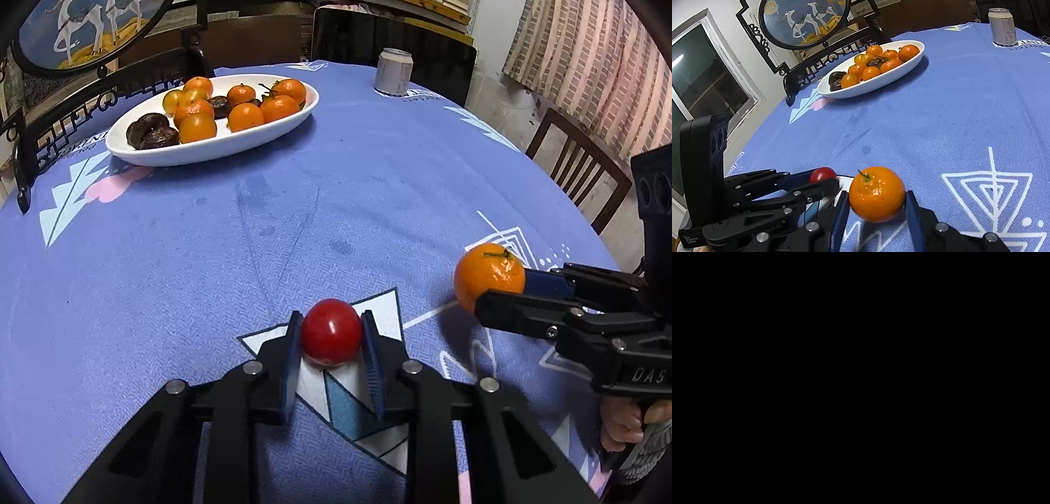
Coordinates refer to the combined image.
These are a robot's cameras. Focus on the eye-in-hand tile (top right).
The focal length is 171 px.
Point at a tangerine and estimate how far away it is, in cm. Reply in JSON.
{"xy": [877, 194], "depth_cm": 10.4}
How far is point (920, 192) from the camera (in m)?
0.142
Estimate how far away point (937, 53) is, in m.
0.325
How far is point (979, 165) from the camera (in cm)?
13.2
